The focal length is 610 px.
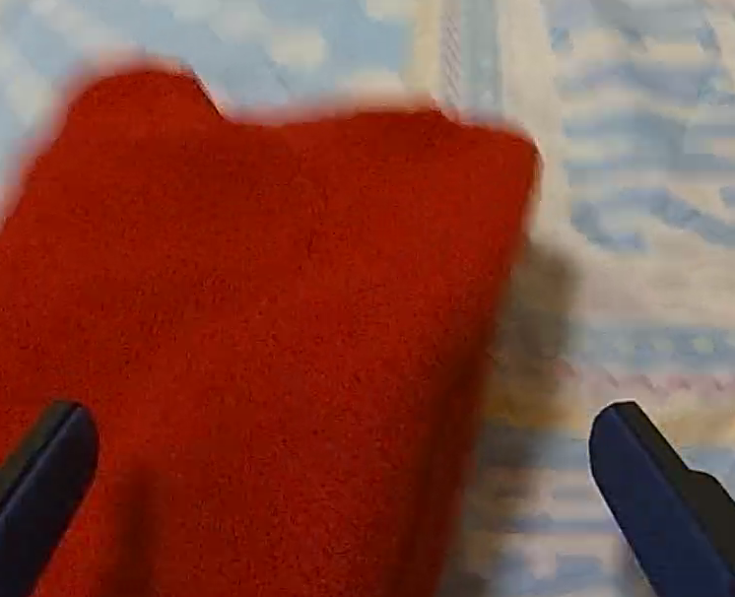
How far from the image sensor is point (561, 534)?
0.159 m

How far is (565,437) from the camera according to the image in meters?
0.176

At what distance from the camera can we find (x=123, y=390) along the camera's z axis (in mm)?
143

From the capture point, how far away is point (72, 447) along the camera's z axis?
10.0cm

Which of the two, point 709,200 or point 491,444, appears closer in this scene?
point 491,444

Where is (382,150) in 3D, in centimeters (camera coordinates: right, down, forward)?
(0.5, -4.4, 17.7)

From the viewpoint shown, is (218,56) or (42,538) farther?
(218,56)

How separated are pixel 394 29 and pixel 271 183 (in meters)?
0.153

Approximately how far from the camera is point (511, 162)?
16.4cm

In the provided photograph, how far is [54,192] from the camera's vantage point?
188 millimetres

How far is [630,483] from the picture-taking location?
0.095 metres

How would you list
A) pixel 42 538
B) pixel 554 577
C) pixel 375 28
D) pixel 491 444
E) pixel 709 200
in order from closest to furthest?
1. pixel 42 538
2. pixel 554 577
3. pixel 491 444
4. pixel 709 200
5. pixel 375 28

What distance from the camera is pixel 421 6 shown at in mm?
291

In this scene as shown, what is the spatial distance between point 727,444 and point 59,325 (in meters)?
0.202

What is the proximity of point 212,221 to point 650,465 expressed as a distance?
13.3 cm

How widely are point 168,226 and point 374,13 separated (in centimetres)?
18.6

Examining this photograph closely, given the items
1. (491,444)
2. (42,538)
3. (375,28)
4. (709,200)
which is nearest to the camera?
(42,538)

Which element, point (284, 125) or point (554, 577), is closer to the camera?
point (554, 577)

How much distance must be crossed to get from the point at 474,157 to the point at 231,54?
0.181 metres

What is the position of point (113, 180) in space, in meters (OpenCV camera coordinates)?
(-0.084, -0.038, 0.186)

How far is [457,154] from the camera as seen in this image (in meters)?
0.171

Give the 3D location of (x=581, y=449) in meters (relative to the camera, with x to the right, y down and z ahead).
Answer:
(0.065, 0.047, 0.173)

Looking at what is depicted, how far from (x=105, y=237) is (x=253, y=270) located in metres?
0.053
